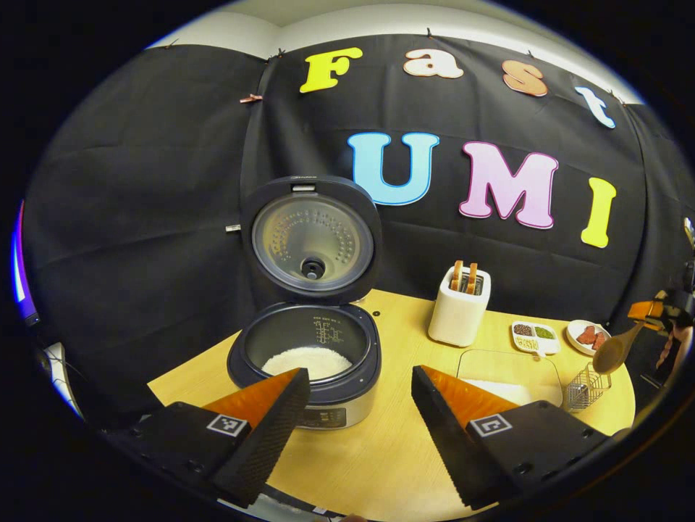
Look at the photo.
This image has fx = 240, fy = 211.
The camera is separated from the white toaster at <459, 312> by 18.6 in.
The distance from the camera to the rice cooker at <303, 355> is 16.4 in.
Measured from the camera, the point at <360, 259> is 15.3 in away.
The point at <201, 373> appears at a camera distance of 15.1 in.
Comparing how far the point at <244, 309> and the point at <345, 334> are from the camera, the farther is the point at <244, 309>.
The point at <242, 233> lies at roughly 14.5 in from the camera.
